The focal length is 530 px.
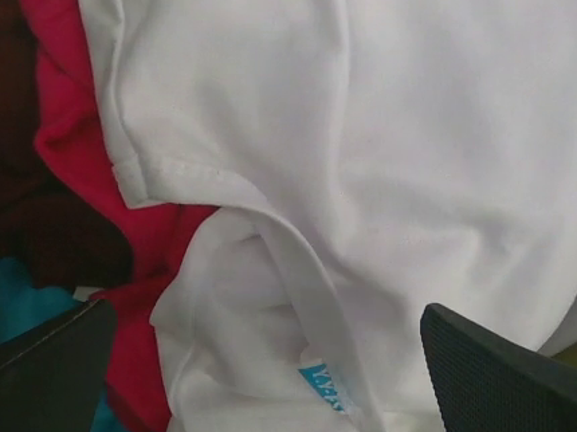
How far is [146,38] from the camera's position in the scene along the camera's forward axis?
0.162 m

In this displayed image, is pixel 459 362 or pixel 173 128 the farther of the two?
pixel 173 128

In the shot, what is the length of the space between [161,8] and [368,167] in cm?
7.9

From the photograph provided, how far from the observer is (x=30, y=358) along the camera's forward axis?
0.097m

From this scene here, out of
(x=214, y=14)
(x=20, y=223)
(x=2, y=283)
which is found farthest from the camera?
(x=2, y=283)

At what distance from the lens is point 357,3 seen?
0.160 meters

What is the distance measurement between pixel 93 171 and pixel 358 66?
91mm

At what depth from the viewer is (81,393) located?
0.122 metres

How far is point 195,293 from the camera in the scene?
16.6 centimetres

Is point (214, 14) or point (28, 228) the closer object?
point (214, 14)

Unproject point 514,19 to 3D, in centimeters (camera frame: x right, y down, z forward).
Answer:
(6.8, -5.9, 16.4)

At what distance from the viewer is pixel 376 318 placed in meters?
0.168

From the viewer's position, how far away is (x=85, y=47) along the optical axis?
179 mm

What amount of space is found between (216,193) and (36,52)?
85mm

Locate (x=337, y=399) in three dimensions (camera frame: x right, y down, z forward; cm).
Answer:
(1.6, 6.1, 17.2)

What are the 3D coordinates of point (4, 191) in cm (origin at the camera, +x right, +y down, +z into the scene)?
(-9.8, -0.9, 17.9)

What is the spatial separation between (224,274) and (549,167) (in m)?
0.106

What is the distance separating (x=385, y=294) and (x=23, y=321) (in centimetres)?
15.6

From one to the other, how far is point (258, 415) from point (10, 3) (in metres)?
0.165

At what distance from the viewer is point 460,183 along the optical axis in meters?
0.163

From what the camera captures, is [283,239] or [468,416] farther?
[283,239]

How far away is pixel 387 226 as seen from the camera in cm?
16.4

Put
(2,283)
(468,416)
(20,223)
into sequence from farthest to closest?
(2,283) > (20,223) > (468,416)
